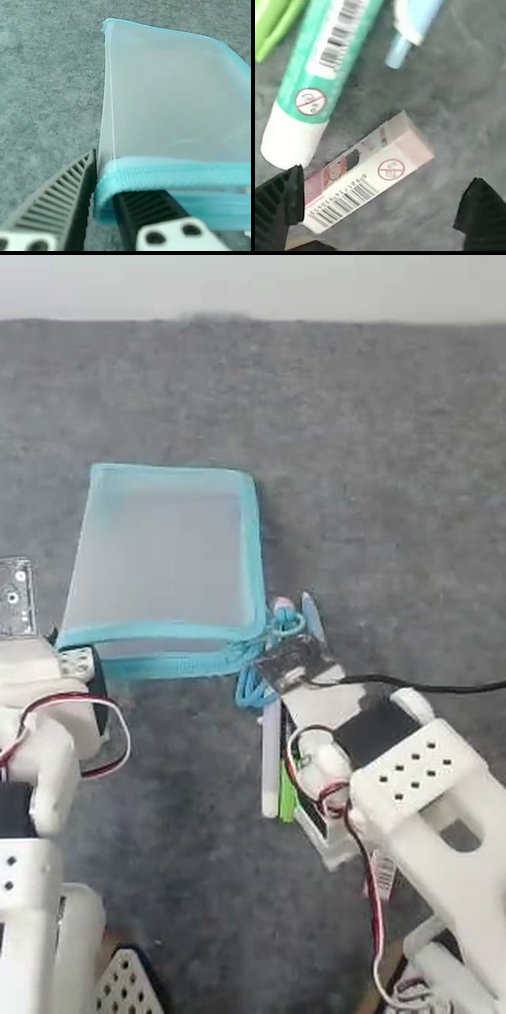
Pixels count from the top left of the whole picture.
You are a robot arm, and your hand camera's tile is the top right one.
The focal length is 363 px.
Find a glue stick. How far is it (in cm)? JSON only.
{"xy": [332, 42], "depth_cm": 10.6}
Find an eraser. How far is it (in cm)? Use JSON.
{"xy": [368, 170], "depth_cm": 13.2}
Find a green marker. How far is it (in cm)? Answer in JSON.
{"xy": [271, 1], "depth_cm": 10.7}
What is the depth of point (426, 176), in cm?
15.0
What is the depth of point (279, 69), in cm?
12.8
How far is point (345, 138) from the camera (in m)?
0.14
